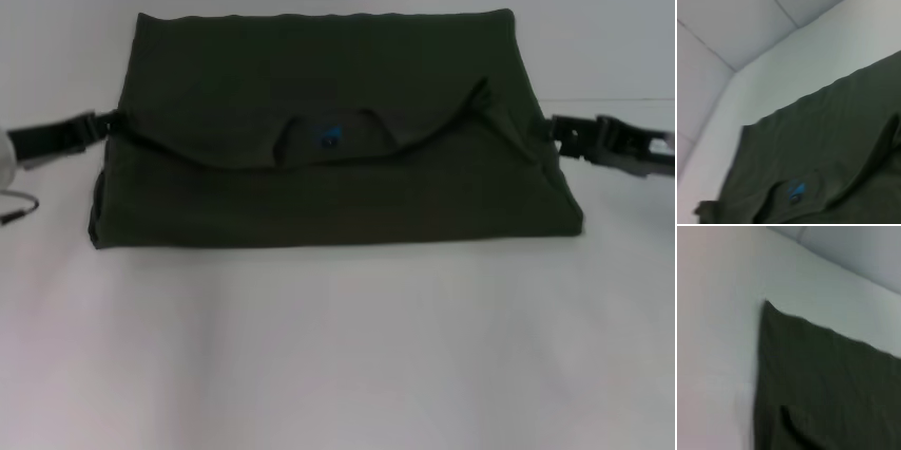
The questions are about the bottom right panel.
Query: Along the viewing direction, how far away is the shirt near (x=842, y=384)?
Result: Approximately 40.3 cm.
Query: Point (x=834, y=418) is how far from the camera?
Result: Approximately 34.6 cm.
Query: does point (x=684, y=428) sit closer to the lens than point (x=894, y=429) does
Reply YES or NO.
Result: YES.
Query: Which one is less deep in the scene, point (x=825, y=307) or point (x=797, y=332)?
Result: Point (x=797, y=332).
Query: Which is the far one, point (x=852, y=294) or point (x=724, y=379)?
Result: Point (x=852, y=294).
Query: Between point (x=894, y=429) and the shirt near (x=842, y=384), what's the distance?
Result: Approximately 8.8 cm.
